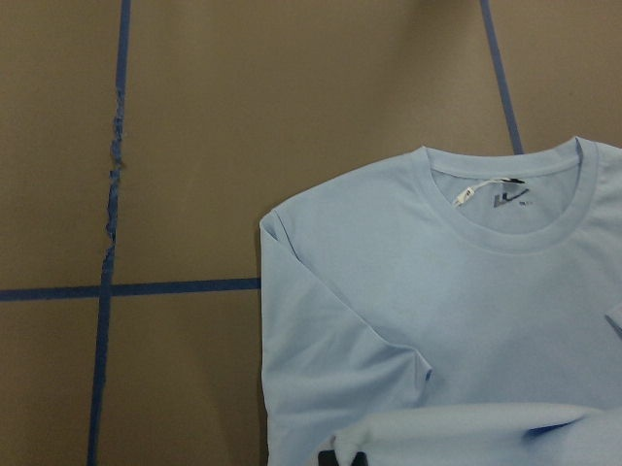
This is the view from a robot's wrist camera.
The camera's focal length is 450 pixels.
The spot at pixel (604, 144) or the spot at pixel (558, 376): which one is nearer the camera?
=> the spot at pixel (558, 376)
I want to know how far the spot at pixel (460, 107) is from the camera. No need to be exact.
=> 47 cm
does the spot at pixel (532, 16) exceed 30 cm in distance from the camera
=> yes
